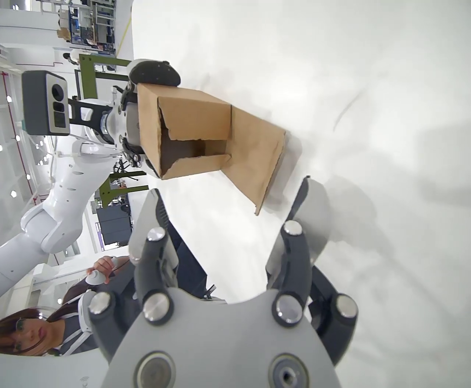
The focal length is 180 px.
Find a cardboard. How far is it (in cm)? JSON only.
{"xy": [192, 132], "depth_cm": 17.1}
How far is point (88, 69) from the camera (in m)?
0.70
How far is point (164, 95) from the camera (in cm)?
15.2
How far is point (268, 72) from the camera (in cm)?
14.4
